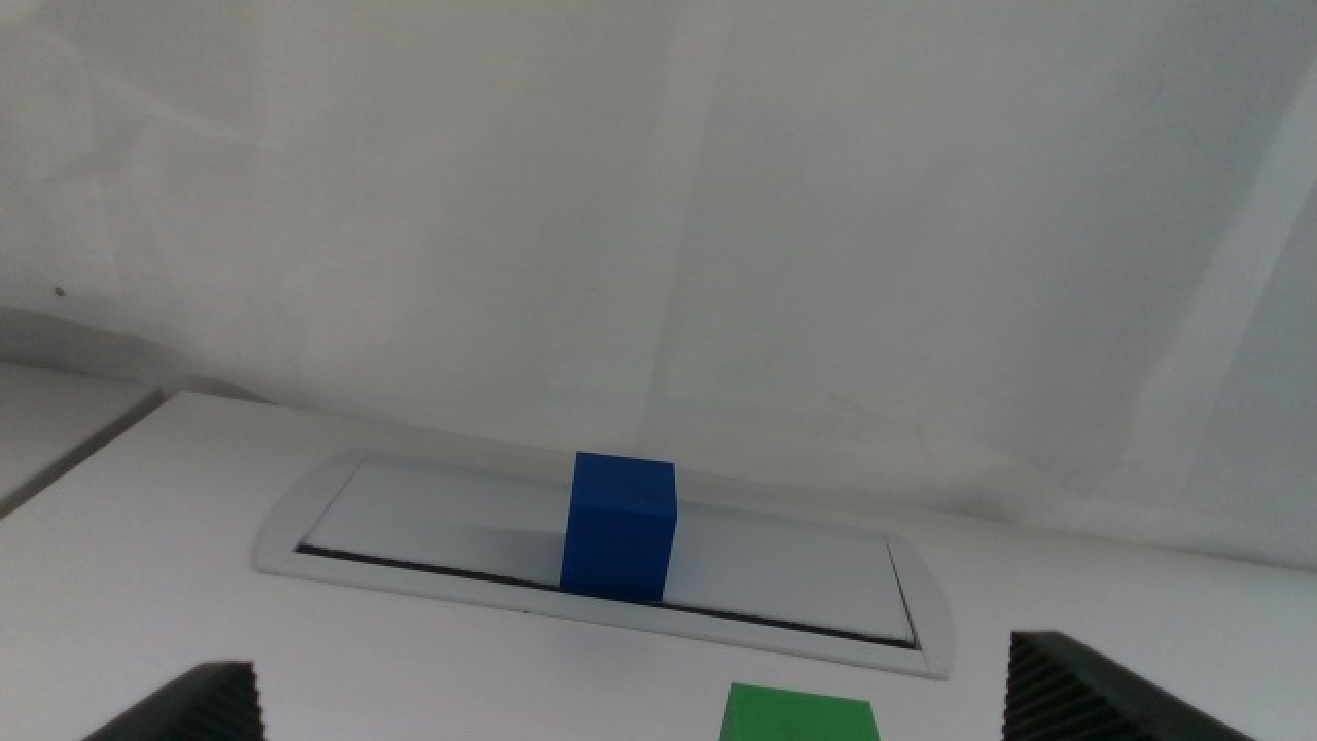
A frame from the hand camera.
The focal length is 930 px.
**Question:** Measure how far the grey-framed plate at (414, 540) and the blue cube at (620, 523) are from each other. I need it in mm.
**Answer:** 106 mm

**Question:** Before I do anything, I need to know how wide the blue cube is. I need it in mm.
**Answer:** 46 mm

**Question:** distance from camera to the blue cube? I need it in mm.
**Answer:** 407 mm

